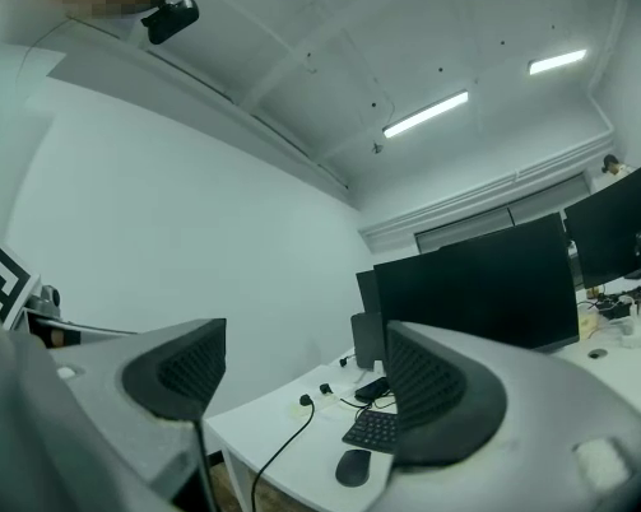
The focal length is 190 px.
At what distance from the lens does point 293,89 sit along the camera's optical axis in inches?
76.35

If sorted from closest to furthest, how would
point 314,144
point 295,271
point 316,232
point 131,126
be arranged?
point 131,126, point 295,271, point 316,232, point 314,144

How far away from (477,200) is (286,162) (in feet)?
10.562

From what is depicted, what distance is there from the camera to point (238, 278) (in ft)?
4.391

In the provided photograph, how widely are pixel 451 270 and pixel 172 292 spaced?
1290mm

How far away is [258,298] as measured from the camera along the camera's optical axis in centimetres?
144.2

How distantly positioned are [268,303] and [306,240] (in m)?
0.888

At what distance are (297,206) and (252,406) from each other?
193.7 cm

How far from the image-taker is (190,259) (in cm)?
105.9

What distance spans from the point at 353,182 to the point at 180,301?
395.5cm

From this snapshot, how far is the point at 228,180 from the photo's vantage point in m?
1.427

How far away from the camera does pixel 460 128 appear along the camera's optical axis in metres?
2.684

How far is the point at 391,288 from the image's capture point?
0.577m

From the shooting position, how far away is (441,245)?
11.209ft

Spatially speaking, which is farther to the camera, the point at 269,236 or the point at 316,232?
the point at 316,232

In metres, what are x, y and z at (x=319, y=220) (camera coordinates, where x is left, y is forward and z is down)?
(0.013, 2.485, -0.455)

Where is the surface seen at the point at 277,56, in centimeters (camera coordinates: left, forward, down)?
(42.9, 143.9, -219.7)

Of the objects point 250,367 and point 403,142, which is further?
point 403,142

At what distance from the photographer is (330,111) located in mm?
2371

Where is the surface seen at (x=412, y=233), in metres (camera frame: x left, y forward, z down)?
(-1.778, 3.580, -0.398)

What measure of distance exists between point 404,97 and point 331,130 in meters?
1.240

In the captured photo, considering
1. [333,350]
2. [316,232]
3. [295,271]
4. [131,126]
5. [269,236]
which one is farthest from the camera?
[316,232]
